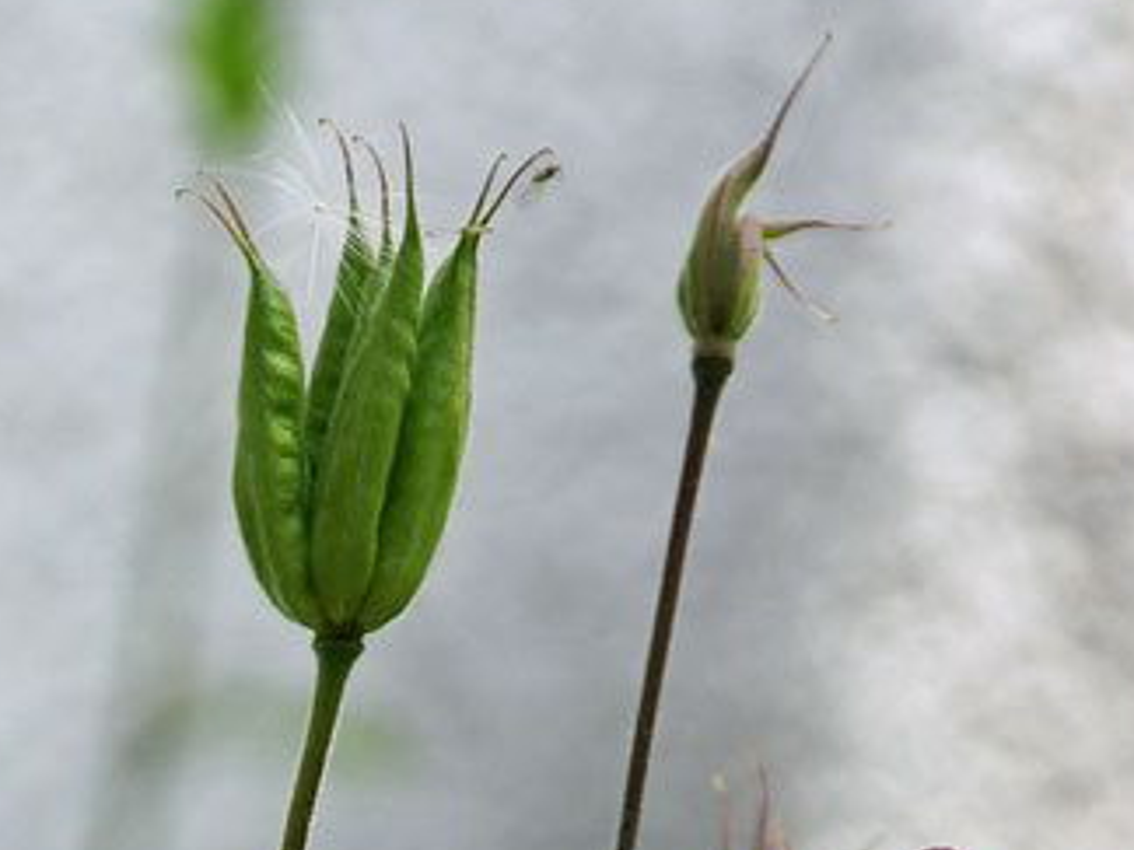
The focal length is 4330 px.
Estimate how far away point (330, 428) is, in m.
0.284
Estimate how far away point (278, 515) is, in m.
0.285
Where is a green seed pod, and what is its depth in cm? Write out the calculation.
Pixel: (358, 414)
Endpoints: (313, 631), (407, 145)
Size in pixels = sqrt((407 - 313)**2 + (631 - 145)**2) = 495 px
Real size ~ 3.2 cm
Distance = focal length * real size / size in pixels = 4330 * 3.2 / 495 = 28.0 cm
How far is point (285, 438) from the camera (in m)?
0.286
